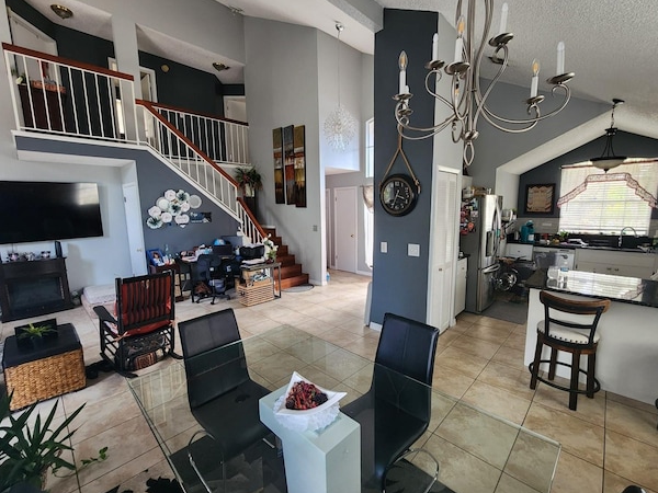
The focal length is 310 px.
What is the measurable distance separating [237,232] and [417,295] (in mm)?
4269

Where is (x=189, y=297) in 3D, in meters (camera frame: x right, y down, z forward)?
(-2.51, 0.92, 5.56)

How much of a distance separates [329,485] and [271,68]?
736 cm

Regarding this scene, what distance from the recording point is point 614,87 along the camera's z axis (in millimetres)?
3010

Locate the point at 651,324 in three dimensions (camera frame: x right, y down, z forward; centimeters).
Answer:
(250, 61, 233)

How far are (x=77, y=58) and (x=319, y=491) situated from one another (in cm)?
834

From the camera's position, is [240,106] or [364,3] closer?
[364,3]

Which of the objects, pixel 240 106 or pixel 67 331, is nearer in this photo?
pixel 67 331

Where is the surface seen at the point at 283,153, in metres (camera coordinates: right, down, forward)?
(-0.96, -1.97, 6.59)

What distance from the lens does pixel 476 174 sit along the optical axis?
5.20 meters

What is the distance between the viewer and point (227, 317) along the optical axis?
2244 mm

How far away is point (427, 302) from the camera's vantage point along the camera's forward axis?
3474 mm

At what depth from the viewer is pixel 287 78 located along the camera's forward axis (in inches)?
249

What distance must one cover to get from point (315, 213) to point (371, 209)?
1358 mm

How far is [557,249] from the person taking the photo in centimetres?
537

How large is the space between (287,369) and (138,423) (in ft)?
3.86

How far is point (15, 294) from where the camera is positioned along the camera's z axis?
15.3ft

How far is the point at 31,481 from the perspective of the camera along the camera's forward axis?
1.36 meters

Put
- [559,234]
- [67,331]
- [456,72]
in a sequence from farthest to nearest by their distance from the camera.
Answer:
[559,234]
[67,331]
[456,72]

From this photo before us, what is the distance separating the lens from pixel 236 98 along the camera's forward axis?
8.36m

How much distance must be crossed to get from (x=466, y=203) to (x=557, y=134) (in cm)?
164

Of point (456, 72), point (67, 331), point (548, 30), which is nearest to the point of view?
point (456, 72)

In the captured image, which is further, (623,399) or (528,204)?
(528,204)
